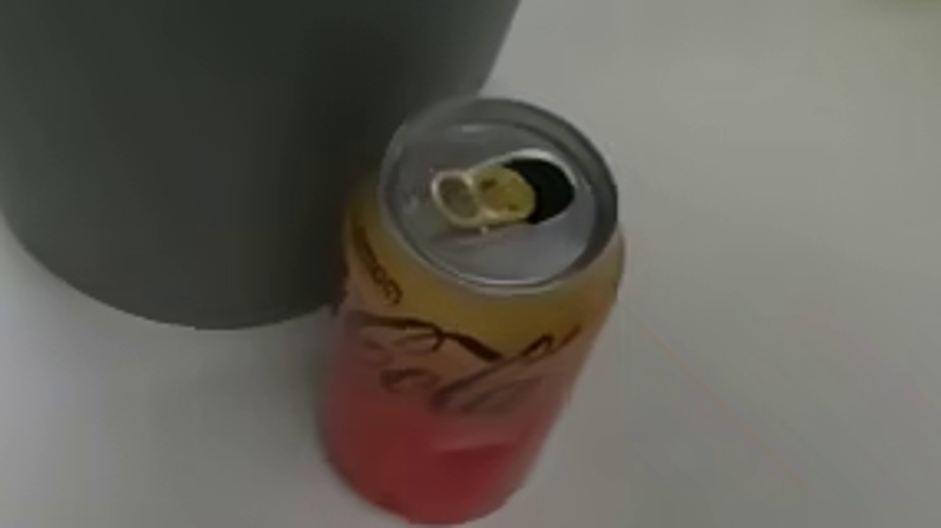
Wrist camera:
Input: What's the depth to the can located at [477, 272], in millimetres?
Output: Around 278 millimetres.
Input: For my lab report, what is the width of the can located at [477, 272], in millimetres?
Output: 60 millimetres wide.
